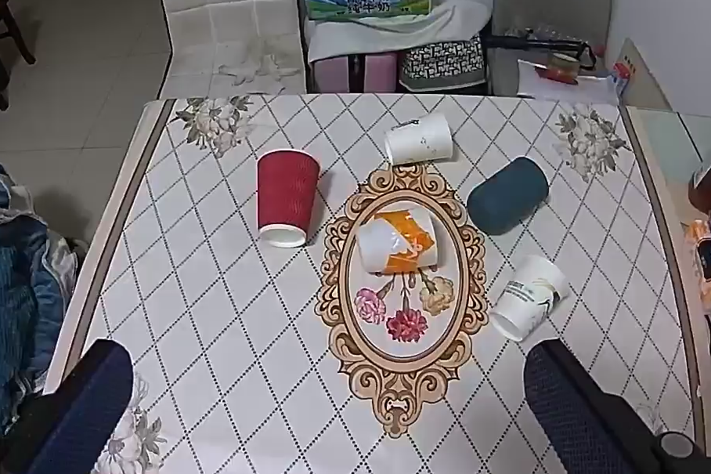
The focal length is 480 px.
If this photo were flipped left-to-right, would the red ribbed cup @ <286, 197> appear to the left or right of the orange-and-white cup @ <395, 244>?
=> Right.
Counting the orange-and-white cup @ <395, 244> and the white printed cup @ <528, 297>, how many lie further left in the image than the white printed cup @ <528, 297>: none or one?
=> One.
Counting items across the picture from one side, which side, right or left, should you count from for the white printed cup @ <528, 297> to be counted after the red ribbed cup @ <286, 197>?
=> Left.
